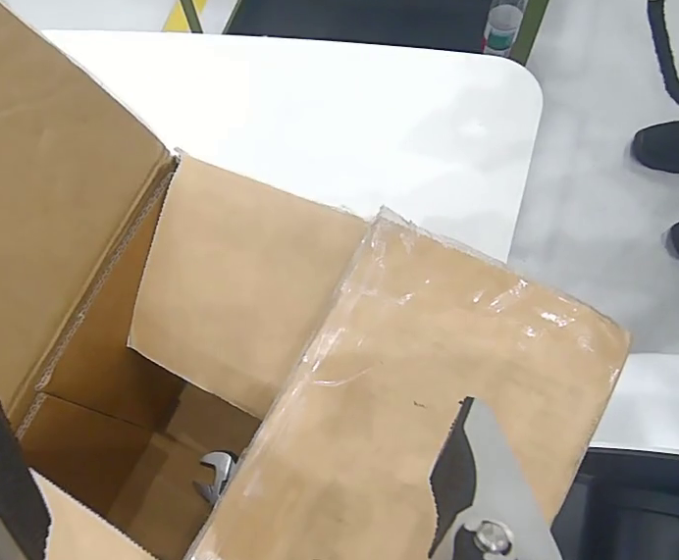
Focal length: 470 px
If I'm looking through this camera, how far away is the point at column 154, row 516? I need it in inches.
I'd say 12.8 in.
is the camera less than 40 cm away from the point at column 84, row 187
Yep
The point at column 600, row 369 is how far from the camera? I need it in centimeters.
20.9 cm from the camera.
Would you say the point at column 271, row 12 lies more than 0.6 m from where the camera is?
Yep
